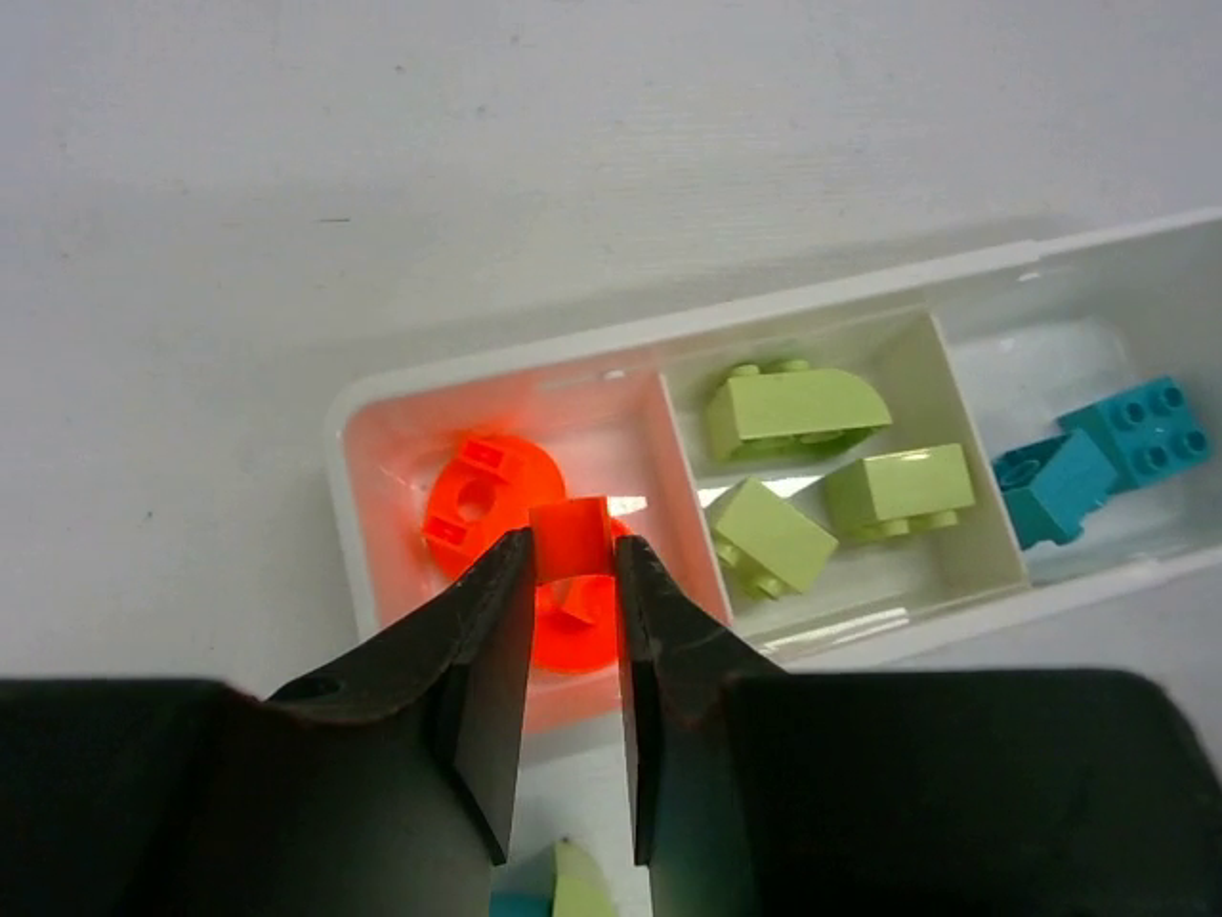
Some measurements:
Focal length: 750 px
Operator: Imagine sliding the green brick at [766, 543] to where the yellow-green lego at [892, 495] is: how far left/right, up/down and forward/back does it go, by the camera's axes? Give it in centimetres.
Robot: 3.8 cm to the right, 1.3 cm up, 0.7 cm forward.
Operator: Assess: is the yellow-green lego at [892, 495] too wide for a finger spread of 1 cm?
Robot: Yes.
